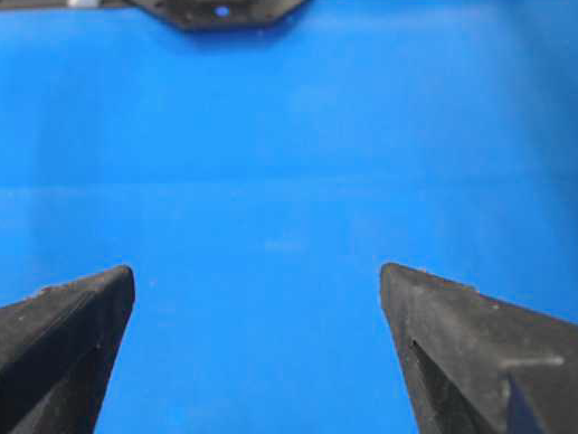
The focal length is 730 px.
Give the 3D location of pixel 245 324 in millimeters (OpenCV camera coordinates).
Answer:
(-30, 73, 490)

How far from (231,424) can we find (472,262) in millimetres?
211

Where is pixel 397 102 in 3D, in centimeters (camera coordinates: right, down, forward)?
(9.3, -9.8, 63.4)

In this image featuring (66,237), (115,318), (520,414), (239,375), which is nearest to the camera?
(520,414)

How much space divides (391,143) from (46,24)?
0.353 meters

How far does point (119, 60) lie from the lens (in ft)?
2.177

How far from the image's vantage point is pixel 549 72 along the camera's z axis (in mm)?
656

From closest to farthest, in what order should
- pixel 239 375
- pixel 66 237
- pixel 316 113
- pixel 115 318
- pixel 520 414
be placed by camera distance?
1. pixel 520 414
2. pixel 115 318
3. pixel 239 375
4. pixel 66 237
5. pixel 316 113

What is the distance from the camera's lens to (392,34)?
68.9 centimetres

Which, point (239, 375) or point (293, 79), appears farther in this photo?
point (293, 79)

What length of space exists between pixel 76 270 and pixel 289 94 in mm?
244

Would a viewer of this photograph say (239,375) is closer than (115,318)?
No

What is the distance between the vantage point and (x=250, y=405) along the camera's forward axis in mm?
452

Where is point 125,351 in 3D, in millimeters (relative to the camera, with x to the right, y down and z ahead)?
(-108, 89, 473)

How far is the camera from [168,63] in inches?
26.13

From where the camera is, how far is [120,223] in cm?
54.4

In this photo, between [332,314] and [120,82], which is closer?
[332,314]

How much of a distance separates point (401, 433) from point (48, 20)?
1.670ft

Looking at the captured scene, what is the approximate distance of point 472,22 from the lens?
2.289ft

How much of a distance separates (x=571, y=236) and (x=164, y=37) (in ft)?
1.309

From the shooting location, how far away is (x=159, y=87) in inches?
25.26

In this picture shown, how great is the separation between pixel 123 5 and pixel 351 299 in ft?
1.291

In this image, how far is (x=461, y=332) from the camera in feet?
0.349
